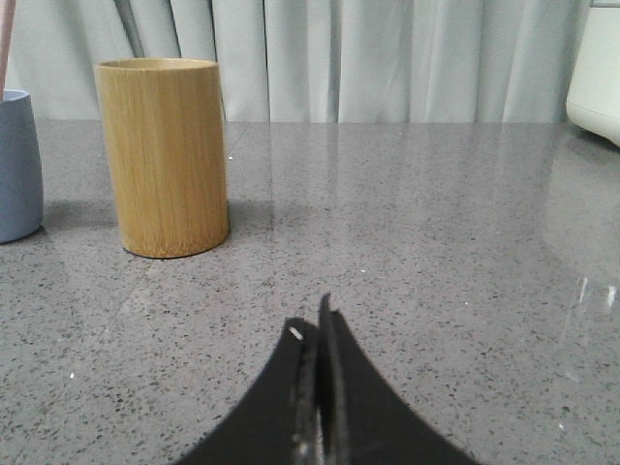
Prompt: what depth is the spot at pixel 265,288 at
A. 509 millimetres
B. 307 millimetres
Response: B. 307 millimetres

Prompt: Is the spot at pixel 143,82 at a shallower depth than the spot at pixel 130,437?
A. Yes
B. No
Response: B. No

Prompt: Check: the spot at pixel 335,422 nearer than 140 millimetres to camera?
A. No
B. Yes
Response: B. Yes

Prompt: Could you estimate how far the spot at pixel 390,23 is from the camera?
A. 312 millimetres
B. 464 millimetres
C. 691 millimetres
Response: C. 691 millimetres

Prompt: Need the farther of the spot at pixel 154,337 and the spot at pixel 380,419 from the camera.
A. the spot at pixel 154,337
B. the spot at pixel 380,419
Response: A. the spot at pixel 154,337

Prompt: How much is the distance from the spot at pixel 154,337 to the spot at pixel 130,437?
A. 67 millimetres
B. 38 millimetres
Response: A. 67 millimetres

